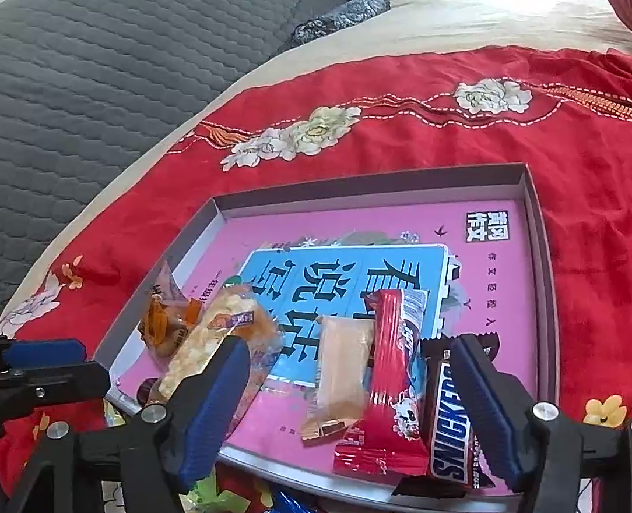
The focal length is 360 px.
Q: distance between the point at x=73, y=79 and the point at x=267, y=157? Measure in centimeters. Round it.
Around 57 centimeters, point to point.
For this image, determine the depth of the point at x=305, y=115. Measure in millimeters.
It's about 493 millimeters away.
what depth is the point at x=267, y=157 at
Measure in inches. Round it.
It's about 18 inches away.
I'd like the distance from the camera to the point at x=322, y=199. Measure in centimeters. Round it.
Depth: 31 centimeters.
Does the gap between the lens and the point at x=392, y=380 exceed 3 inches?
yes
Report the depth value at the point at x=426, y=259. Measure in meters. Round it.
It's roughly 0.23 meters from the lens.
